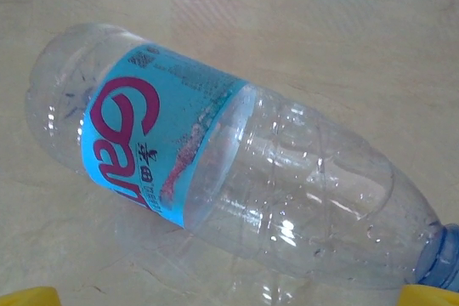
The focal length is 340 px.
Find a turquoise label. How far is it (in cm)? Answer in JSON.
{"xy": [155, 109], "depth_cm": 11.9}
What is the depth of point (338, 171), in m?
0.13
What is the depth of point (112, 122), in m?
0.12
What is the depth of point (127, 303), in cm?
14.3
